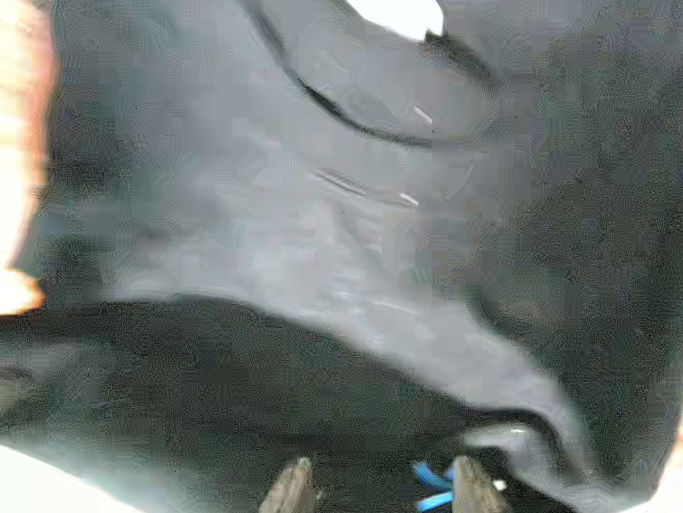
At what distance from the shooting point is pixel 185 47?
15.9 cm

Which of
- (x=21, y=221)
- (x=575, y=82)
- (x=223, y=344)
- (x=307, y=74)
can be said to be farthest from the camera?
(x=21, y=221)

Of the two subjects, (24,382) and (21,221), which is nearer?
(24,382)

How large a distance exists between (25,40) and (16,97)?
2.5 centimetres

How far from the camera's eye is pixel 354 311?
0.158m

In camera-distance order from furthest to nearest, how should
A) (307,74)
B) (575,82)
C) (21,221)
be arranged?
(21,221) → (307,74) → (575,82)

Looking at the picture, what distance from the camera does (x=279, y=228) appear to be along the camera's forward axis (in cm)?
16.4

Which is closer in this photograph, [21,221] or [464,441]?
[464,441]

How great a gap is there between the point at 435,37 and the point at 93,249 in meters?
0.187

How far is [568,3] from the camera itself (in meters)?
0.115

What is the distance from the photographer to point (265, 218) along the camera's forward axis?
0.165 m

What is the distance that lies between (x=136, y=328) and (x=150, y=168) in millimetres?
72

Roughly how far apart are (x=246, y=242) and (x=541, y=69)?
0.456 ft

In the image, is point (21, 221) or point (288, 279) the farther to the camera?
point (21, 221)

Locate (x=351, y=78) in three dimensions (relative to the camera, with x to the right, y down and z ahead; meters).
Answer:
(0.005, -0.066, 0.144)

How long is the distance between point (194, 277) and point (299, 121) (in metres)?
0.088

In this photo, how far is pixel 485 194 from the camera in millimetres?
136

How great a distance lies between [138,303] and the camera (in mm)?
188

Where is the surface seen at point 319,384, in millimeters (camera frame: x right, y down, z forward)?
(-9, 55, 161)

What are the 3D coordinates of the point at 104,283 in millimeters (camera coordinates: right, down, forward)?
(-119, 13, 191)

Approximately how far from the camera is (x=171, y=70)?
16.4cm

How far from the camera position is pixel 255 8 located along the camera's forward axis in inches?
5.80
